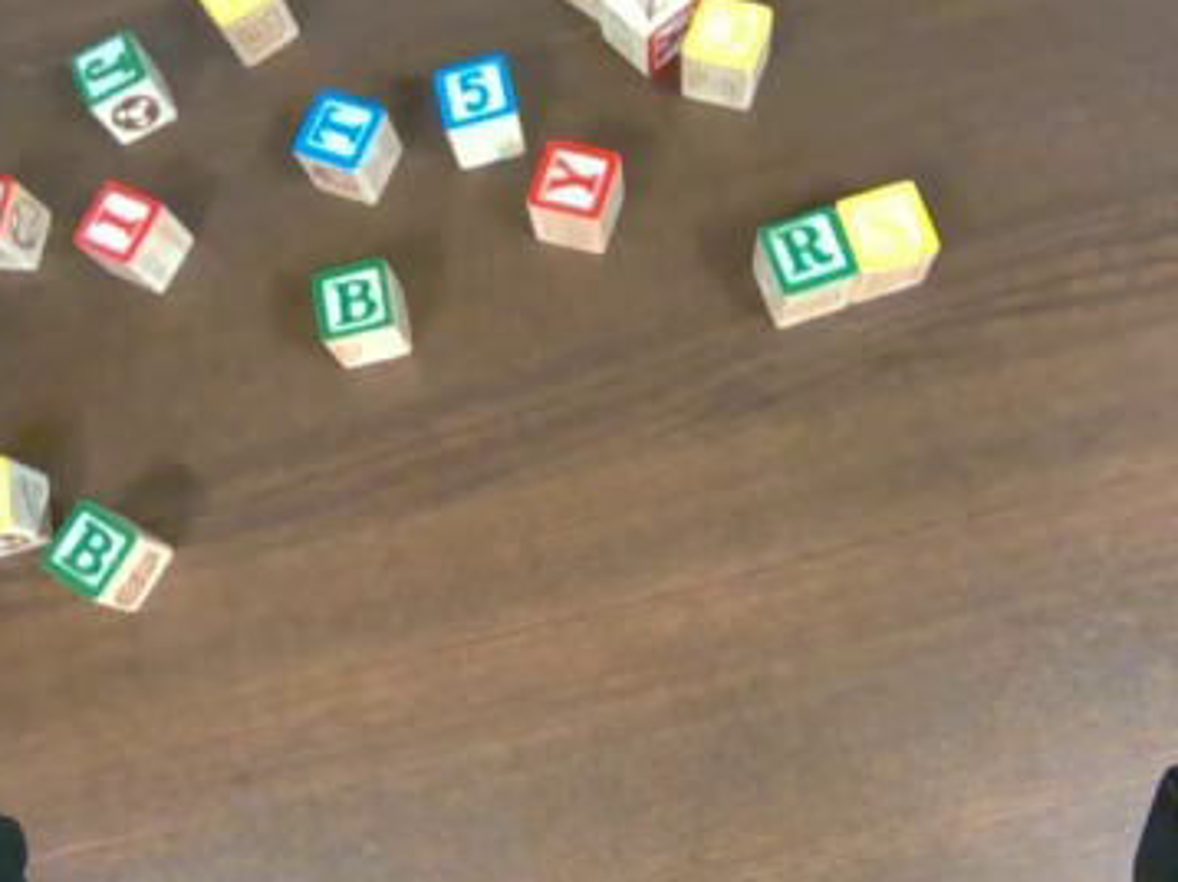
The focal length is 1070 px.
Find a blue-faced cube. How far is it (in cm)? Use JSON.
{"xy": [343, 136], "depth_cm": 43.8}
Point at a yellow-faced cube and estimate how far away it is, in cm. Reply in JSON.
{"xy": [893, 241], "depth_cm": 39.6}
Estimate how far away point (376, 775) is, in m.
0.401
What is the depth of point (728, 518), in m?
0.408
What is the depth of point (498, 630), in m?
0.408
